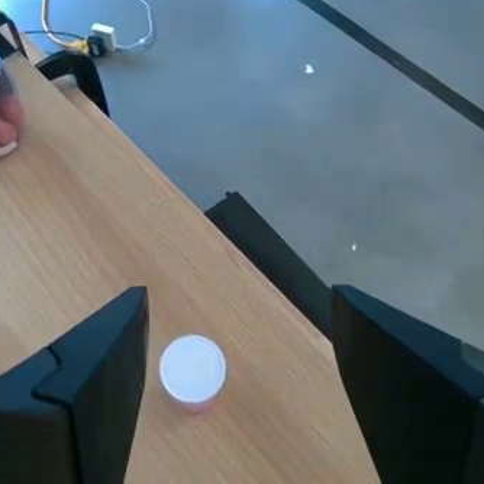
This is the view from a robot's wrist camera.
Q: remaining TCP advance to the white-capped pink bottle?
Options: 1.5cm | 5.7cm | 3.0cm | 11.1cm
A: 5.7cm
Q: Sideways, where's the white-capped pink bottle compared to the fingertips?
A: left: 1.4cm
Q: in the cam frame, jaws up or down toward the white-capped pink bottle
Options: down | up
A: down
